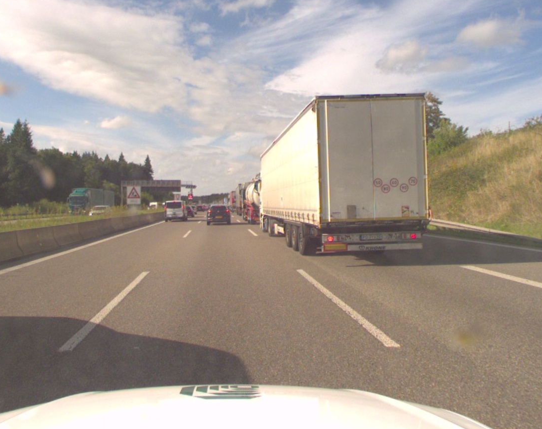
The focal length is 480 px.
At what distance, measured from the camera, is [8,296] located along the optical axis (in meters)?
7.99

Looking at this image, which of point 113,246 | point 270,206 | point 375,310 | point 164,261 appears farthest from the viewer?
point 270,206

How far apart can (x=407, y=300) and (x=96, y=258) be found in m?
9.41

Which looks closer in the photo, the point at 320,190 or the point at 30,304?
the point at 30,304

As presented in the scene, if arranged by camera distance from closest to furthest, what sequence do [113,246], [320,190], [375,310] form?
[375,310]
[320,190]
[113,246]

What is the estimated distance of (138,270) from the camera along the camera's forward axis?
36.2 ft

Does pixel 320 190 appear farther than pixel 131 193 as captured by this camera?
No

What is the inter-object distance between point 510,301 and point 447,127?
4246 cm

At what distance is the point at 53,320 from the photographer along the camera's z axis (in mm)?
6206

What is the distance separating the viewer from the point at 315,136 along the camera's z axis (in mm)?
11321

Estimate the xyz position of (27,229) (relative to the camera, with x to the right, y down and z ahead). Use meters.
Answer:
(-8.48, 0.51, 16.00)

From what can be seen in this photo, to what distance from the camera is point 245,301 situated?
7.63m

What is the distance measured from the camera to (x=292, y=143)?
14.9m

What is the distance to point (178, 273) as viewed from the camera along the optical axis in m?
10.7

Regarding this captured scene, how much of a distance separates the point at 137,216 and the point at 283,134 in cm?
2453

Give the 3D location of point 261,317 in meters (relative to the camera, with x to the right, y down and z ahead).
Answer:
(-0.15, 1.35, 6.57)

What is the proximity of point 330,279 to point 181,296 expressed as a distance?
3.21 meters

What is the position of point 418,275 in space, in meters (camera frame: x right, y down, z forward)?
(2.99, 1.22, 10.41)

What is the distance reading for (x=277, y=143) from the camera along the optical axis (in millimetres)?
18096

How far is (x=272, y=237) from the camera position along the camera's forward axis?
21.9 metres

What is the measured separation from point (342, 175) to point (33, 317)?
292 inches

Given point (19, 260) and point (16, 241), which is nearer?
point (19, 260)

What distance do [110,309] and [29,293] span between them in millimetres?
2391
